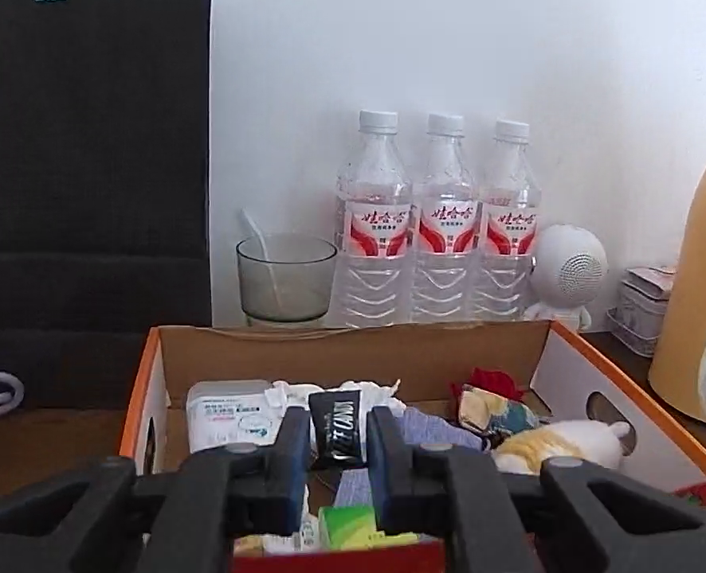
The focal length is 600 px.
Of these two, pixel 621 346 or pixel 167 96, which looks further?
pixel 621 346

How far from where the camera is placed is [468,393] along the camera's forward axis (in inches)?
16.99

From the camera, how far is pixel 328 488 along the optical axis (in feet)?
1.184

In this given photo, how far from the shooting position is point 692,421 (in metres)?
0.473

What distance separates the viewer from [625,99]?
1.866ft

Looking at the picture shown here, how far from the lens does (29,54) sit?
354mm

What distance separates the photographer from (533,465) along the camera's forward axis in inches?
12.83

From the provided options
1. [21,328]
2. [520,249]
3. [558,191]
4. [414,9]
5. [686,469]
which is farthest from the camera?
[558,191]

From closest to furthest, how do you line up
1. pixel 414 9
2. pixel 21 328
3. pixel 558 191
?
pixel 21 328 < pixel 414 9 < pixel 558 191

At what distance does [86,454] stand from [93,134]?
0.227 metres

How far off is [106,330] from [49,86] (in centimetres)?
18.8

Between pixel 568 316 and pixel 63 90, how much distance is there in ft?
1.634

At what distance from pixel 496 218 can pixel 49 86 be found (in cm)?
38.8

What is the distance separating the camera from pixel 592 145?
0.579 metres

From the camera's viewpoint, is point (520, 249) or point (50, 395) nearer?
point (50, 395)

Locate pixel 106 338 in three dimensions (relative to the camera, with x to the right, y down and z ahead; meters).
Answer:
(-0.189, 0.041, 0.429)

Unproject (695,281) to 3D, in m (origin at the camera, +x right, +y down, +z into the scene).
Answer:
(0.306, -0.003, 0.470)

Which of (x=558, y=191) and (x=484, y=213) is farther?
(x=558, y=191)

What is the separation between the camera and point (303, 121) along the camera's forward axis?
20.32 inches

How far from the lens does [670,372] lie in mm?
497

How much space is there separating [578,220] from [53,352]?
0.525 m

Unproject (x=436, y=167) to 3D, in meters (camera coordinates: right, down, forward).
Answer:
(0.073, -0.104, 0.512)

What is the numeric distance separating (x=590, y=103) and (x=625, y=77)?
5.6 cm
